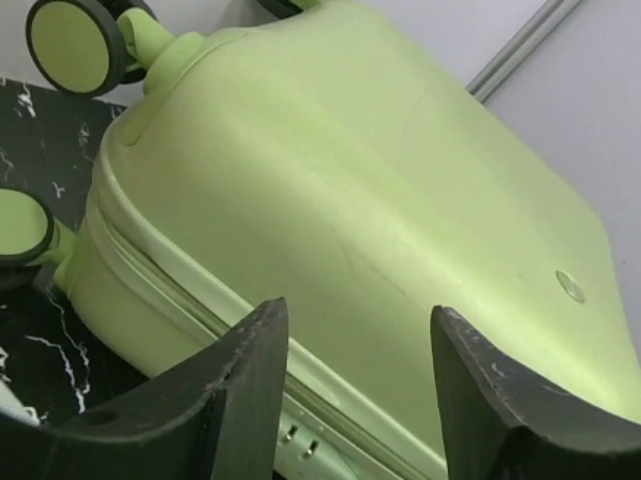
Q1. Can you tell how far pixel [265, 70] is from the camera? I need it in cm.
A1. 31.8 cm

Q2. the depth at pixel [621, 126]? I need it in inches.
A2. 27.4 in

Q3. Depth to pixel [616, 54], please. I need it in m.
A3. 0.703 m

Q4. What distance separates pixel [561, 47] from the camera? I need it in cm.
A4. 75.3 cm

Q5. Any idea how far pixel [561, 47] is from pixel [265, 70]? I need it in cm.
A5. 58.9 cm

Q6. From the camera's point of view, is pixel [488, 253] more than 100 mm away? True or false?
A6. true

